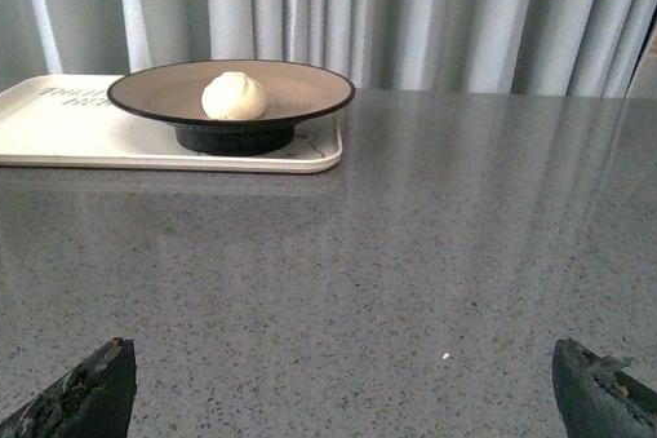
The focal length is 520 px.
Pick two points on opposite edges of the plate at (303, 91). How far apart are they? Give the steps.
Physical size ≈ 18.2 cm
Opposite edges: (120, 107), (341, 107)
Apparent size = 341 − 120 = 221 px
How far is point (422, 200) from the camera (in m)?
0.397
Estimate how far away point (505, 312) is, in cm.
27.8
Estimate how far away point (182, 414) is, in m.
0.213
